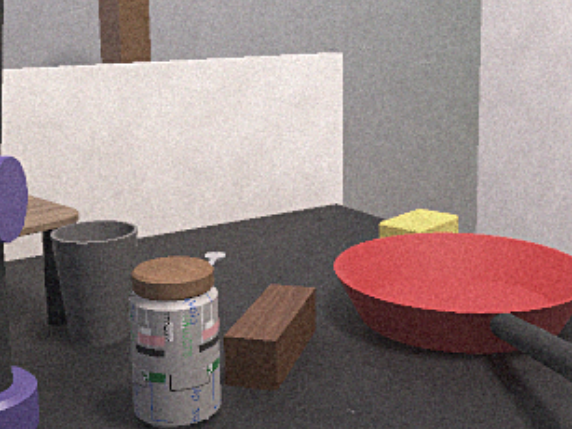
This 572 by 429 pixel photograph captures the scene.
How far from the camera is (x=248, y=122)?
112.4 centimetres

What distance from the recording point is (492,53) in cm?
134.2

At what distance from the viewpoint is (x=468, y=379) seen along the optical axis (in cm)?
66.3

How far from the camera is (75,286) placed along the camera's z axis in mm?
720

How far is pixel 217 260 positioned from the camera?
97.2 centimetres

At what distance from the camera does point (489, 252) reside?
88.7 centimetres
